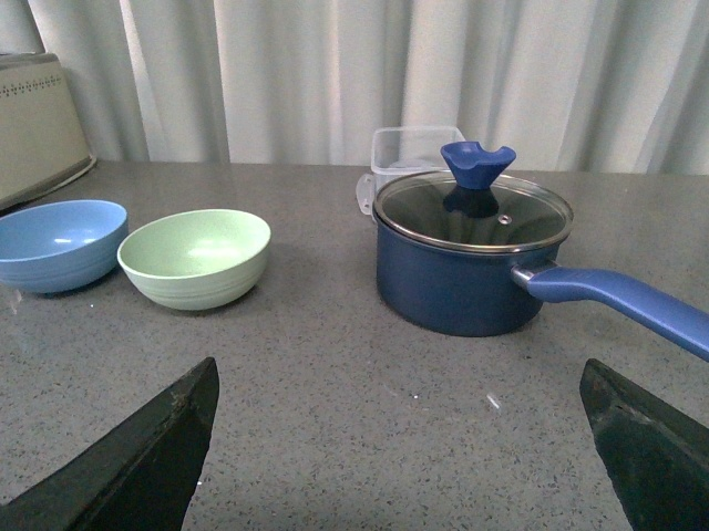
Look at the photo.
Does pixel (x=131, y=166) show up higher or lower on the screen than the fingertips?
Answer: higher
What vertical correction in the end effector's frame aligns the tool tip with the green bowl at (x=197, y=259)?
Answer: down by 149mm
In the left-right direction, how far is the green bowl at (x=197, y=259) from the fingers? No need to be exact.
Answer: left by 172mm
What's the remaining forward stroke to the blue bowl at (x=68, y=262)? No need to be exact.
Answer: about 267mm
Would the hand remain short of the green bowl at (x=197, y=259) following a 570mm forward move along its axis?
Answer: no
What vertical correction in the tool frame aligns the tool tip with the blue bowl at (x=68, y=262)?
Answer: down by 121mm
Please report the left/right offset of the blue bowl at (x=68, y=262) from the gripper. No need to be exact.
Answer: left by 266mm
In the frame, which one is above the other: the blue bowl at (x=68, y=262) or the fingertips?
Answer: the blue bowl at (x=68, y=262)
